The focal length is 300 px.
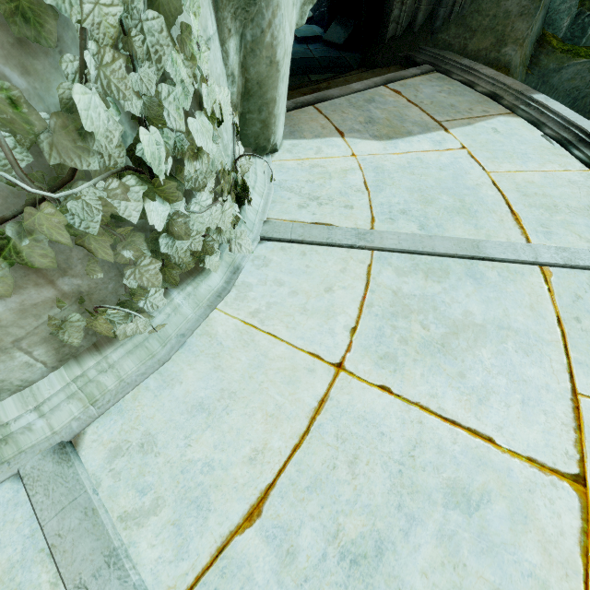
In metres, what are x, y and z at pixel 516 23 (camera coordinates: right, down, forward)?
(3.63, -4.44, 4.83)

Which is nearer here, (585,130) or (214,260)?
(214,260)

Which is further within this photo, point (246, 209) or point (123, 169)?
point (246, 209)

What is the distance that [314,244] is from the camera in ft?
8.52

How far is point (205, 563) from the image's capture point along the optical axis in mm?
1371

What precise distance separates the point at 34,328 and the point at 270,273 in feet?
4.86

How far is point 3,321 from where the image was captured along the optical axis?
133 cm

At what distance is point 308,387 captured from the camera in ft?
6.12

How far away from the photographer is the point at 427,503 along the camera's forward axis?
5.01ft

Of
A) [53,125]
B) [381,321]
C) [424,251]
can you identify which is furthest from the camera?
[424,251]

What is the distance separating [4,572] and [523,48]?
8.31 metres

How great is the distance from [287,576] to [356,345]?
1.26 m

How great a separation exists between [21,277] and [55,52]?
2.94 ft

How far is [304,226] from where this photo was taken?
2686mm

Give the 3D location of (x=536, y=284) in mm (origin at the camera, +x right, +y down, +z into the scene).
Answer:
(1977, -87, 2410)

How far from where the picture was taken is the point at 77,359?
5.69 feet

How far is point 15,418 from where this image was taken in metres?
1.56

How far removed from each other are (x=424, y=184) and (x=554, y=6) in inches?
200

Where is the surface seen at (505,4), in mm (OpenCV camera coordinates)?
(3414, -4714, 4781)

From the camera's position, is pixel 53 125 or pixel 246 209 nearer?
pixel 53 125

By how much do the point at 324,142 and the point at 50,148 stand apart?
10.5 ft

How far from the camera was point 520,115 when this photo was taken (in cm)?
419

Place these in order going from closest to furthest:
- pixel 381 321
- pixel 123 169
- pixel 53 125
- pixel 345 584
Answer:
pixel 53 125 → pixel 123 169 → pixel 345 584 → pixel 381 321
